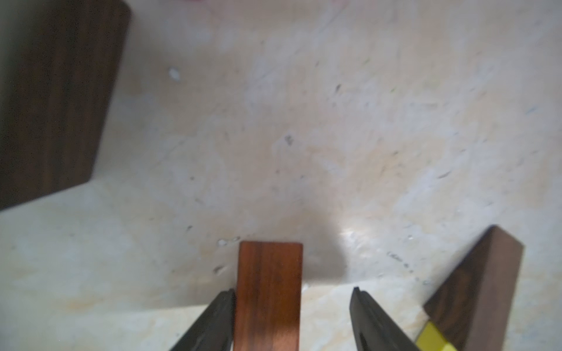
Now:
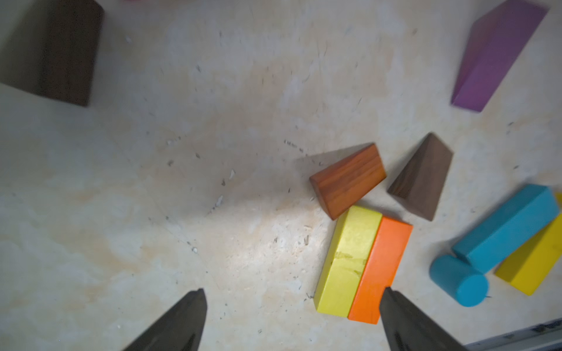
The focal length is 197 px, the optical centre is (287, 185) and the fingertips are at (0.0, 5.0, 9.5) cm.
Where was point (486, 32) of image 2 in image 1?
out of view
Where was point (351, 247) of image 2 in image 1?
out of view
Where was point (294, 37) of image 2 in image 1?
[450, 111]
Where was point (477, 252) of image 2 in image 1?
out of view
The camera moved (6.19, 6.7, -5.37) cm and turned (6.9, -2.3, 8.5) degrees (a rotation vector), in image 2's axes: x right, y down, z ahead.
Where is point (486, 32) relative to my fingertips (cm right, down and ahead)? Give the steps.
In image 1: out of view, so can't triangulate
Depth by eye ≈ 13.5 cm
Right of the camera ≈ 13.6 cm
Down from the camera ≈ -9.9 cm
From the fingertips = (right, down, depth) - fingertips = (13.6, -9.9, 13.5) - (0.0, 5.0, 9.5) = (13.6, -14.9, 4.0) cm
Between the fingers? no
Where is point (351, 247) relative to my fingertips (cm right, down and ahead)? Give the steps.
In image 1: out of view, so can't triangulate
Depth by eye ≈ 15.3 cm
Right of the camera ≈ 4.9 cm
Down from the camera ≈ 4.5 cm
From the fingertips = (right, down, depth) - fingertips = (4.9, 4.5, 15.3) - (0.0, 5.0, 9.5) = (4.9, -0.5, 5.8) cm
Between the fingers? no
